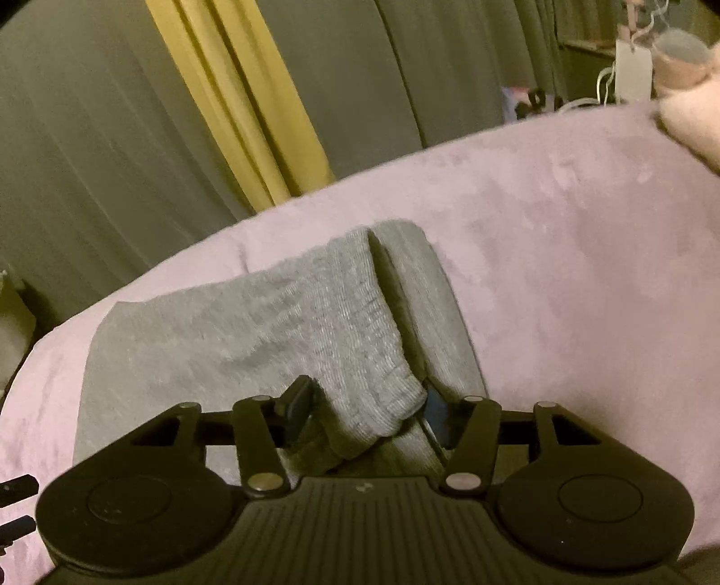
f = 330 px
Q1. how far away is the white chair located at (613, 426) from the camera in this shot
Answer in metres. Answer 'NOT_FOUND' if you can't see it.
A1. NOT_FOUND

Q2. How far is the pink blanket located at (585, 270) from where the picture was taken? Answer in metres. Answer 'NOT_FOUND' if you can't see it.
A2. about 0.235m

